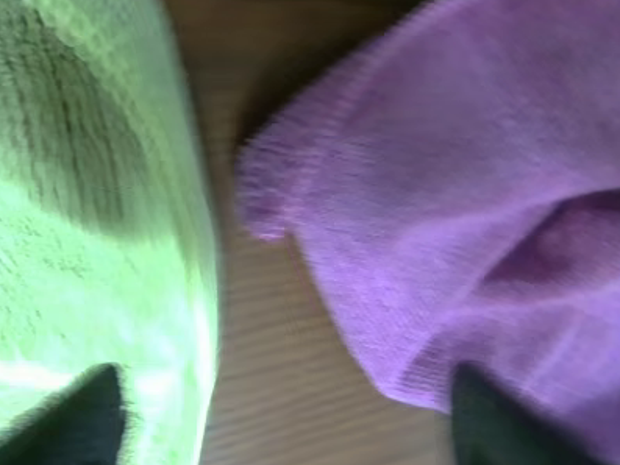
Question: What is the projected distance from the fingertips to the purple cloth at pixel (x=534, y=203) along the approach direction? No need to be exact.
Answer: Roughly 0.07 metres.

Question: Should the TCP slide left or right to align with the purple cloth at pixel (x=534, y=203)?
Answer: Right.

